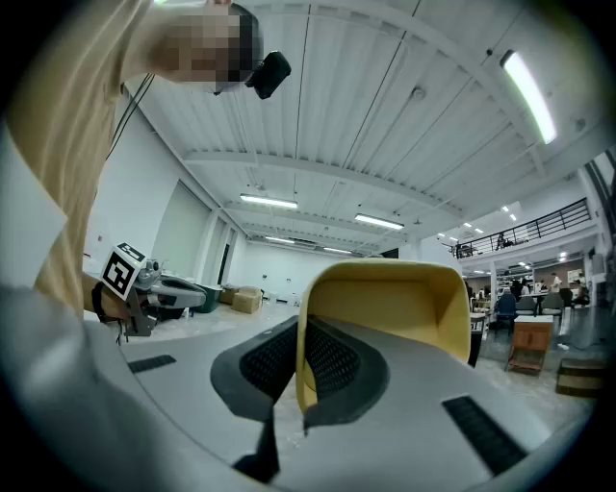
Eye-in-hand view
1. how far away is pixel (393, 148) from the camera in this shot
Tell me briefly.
Looking through the camera, pixel (393, 148) is about 1.61 metres away.
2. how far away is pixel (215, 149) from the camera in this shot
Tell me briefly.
Looking through the camera, pixel (215, 149) is about 2.02 metres away.
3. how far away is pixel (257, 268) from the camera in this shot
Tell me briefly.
Looking through the camera, pixel (257, 268) is about 5.20 metres away.
